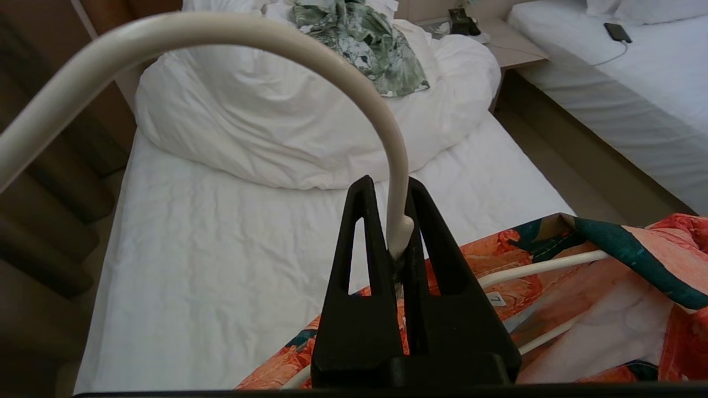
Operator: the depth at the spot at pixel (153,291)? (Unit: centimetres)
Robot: 81.3 centimetres.
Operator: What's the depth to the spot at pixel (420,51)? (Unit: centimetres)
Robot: 99.9 centimetres.
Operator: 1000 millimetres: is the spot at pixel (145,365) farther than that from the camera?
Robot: No.
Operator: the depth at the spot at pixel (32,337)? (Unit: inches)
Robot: 43.4 inches.
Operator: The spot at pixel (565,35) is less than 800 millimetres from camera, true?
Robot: No.
